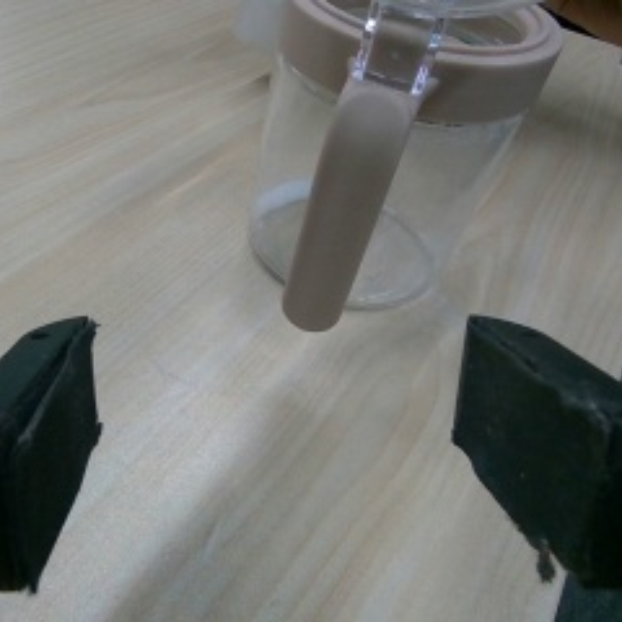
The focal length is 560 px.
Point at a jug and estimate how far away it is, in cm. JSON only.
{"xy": [410, 76], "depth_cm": 12.9}
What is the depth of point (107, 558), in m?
0.139
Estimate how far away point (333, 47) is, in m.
0.146
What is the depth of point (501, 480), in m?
0.088
